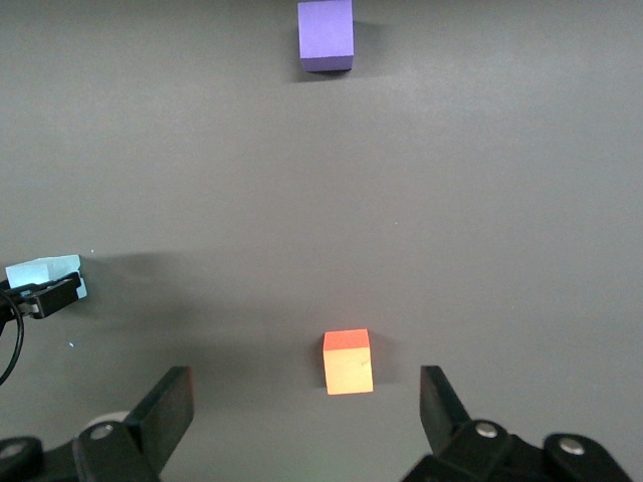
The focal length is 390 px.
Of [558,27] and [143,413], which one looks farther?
[558,27]

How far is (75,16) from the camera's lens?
0.50 metres

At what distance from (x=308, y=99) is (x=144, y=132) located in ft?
0.75

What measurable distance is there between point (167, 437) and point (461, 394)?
0.53 metres

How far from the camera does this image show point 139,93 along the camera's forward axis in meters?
0.52

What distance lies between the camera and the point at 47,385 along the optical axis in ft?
1.96

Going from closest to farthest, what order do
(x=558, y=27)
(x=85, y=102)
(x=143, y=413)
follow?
1. (x=143, y=413)
2. (x=558, y=27)
3. (x=85, y=102)

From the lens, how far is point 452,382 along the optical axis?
56.7 centimetres

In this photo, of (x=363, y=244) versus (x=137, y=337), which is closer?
(x=363, y=244)

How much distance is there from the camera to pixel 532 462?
9.9cm

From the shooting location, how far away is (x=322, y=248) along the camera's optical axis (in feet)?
1.77

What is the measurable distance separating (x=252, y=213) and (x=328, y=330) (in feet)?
0.65

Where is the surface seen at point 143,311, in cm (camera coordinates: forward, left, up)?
(56.9, 26.6, -10.2)

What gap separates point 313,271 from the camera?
54.7 centimetres

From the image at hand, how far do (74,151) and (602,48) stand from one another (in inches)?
27.67

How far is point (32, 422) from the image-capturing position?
609 millimetres

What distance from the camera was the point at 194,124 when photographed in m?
0.52

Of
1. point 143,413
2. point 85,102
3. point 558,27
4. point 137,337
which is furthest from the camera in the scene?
point 137,337

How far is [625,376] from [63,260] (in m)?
0.81

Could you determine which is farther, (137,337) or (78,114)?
(137,337)

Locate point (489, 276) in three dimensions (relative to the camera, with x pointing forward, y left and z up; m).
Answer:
(0.537, -0.230, -0.047)

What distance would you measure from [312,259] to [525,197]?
0.980ft

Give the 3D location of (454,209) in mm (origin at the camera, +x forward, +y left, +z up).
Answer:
(524, -176, 45)
